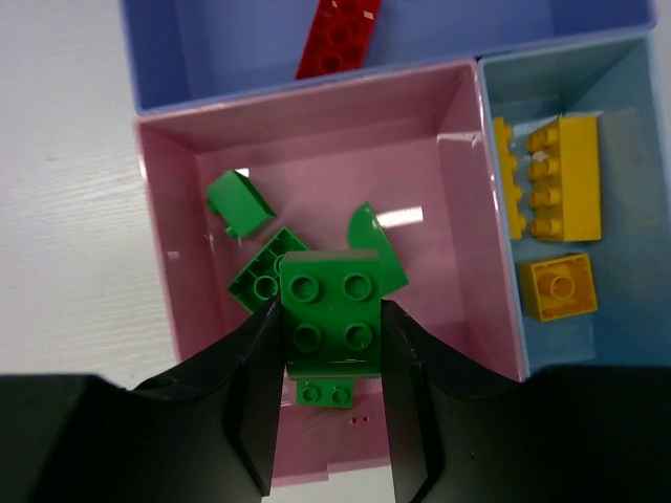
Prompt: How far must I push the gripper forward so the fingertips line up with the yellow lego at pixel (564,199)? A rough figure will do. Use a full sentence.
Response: The remaining forward travel before the fingers are even with the yellow lego at pixel (564,199) is 8 cm.

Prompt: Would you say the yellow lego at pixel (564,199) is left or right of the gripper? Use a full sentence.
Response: The yellow lego at pixel (564,199) lies to the gripper's right.

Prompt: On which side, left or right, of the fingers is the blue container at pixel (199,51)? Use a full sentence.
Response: Measured against the claw, the blue container at pixel (199,51) lies left.

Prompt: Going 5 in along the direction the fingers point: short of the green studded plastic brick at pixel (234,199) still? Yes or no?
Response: No

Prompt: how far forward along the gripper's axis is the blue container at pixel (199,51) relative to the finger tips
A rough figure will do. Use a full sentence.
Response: Looking down the gripper's axis, the fingertips are behind the blue container at pixel (199,51) by 16 cm.

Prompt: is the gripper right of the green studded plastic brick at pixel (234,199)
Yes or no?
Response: Yes

